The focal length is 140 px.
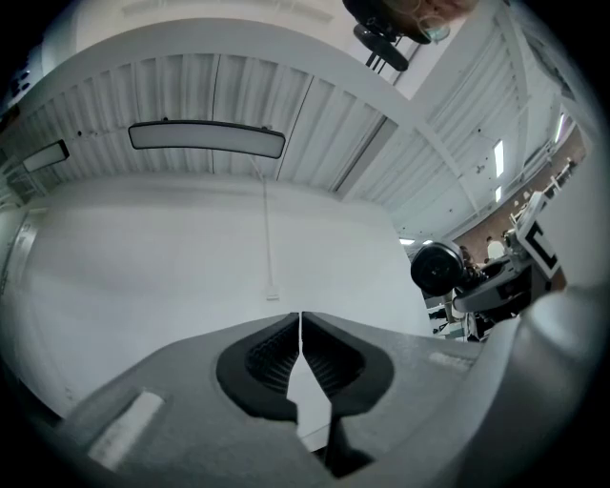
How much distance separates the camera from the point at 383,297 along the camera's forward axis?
1.548 metres

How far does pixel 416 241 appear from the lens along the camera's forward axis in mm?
3994

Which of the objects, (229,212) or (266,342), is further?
(229,212)

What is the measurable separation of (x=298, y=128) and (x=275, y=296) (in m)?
1.730

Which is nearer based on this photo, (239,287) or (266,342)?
(266,342)

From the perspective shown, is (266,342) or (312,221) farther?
(312,221)

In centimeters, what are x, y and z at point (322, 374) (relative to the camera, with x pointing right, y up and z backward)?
(1.2, -9.2, -8.0)

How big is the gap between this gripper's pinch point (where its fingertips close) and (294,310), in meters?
1.163

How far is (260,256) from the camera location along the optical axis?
129.2 centimetres

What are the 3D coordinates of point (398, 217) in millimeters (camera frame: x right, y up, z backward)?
(2169, 589, -2999)

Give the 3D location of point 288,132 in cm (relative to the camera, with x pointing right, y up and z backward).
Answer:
(-19.4, 122.1, -134.5)

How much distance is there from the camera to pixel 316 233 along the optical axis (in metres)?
1.678

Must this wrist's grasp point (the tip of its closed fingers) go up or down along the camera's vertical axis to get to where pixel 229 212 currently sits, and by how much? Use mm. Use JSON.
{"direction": "up", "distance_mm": 382}

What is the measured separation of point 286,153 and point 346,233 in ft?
4.205

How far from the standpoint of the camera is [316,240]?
162.5 centimetres

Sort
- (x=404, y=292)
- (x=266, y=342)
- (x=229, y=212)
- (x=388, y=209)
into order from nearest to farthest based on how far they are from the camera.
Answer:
(x=266, y=342) → (x=229, y=212) → (x=404, y=292) → (x=388, y=209)

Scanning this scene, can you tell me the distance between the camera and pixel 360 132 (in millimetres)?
1439

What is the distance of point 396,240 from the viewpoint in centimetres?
235.4

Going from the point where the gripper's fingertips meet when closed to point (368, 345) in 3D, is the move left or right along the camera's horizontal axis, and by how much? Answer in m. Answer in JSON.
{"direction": "right", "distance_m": 0.023}

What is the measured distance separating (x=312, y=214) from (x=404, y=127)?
1578mm

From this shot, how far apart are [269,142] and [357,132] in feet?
3.648

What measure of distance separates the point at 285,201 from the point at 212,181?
3.191 feet

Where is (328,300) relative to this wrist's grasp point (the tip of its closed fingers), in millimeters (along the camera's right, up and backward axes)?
(202, -493, -1183)

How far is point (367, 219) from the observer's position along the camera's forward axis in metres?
2.292

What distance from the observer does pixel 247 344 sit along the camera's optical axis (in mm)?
61

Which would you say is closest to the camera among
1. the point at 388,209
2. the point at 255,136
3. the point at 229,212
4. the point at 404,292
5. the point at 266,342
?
the point at 266,342

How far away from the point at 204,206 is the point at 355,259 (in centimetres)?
182.2
